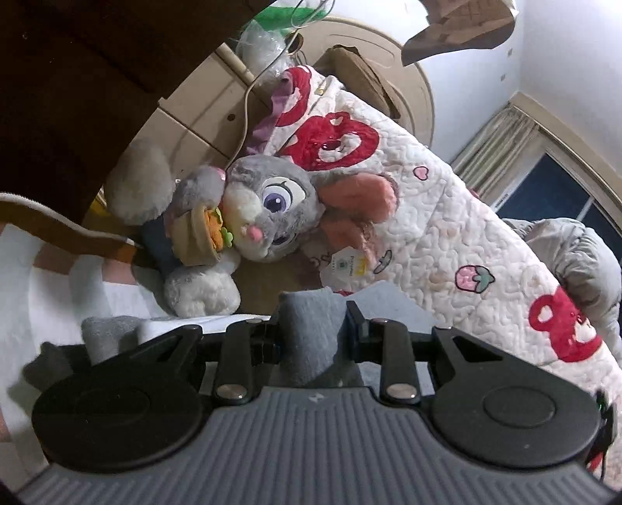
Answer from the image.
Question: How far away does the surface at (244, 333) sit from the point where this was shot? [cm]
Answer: Approximately 9.5 cm.

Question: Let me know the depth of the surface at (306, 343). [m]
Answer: It's about 0.115 m away.

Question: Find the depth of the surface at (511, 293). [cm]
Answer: Around 46.6 cm.

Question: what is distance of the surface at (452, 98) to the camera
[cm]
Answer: Its depth is about 165.6 cm.

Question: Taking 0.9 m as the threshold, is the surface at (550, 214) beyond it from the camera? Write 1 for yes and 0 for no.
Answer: 1

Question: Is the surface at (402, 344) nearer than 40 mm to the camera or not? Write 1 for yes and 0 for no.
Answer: 0

